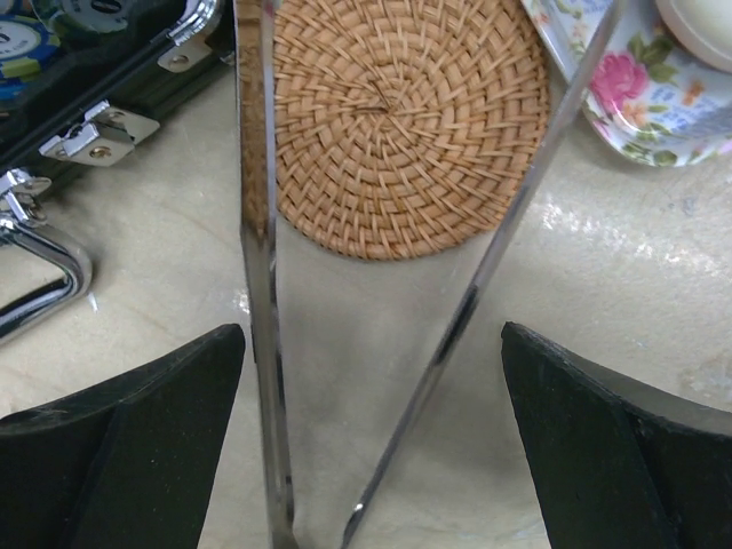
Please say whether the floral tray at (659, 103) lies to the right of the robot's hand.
yes
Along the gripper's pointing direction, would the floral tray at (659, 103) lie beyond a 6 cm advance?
no
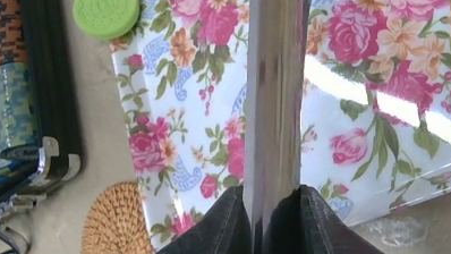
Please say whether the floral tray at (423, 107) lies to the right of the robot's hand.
yes
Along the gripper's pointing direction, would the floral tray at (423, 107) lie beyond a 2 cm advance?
yes
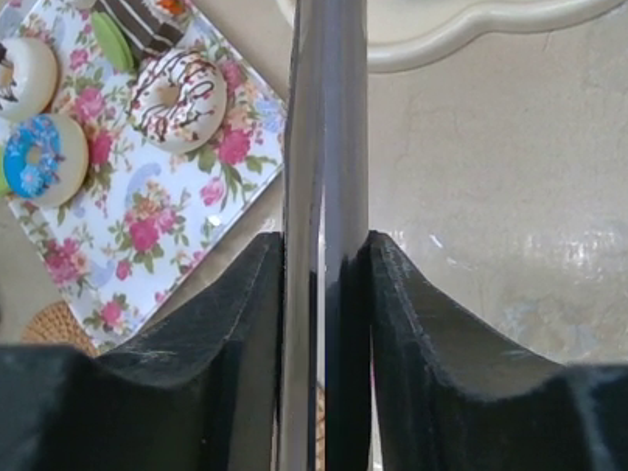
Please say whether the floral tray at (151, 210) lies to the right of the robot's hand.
no
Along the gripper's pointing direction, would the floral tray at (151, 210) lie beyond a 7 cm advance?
yes
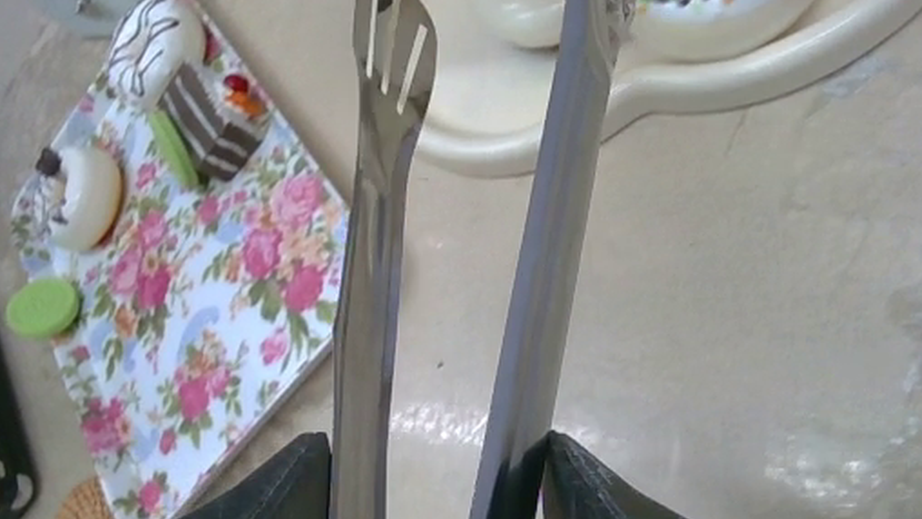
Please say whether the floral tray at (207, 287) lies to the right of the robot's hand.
no
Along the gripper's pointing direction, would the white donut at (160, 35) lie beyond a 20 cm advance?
yes
